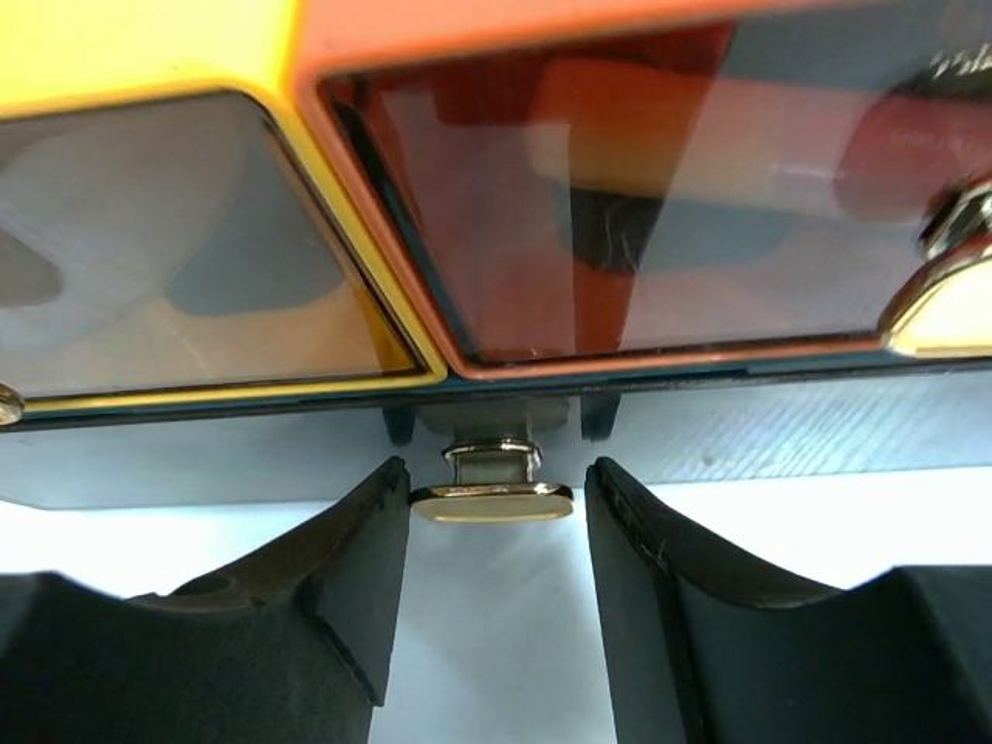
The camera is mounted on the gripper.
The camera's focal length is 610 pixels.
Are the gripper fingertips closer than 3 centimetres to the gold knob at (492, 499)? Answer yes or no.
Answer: yes
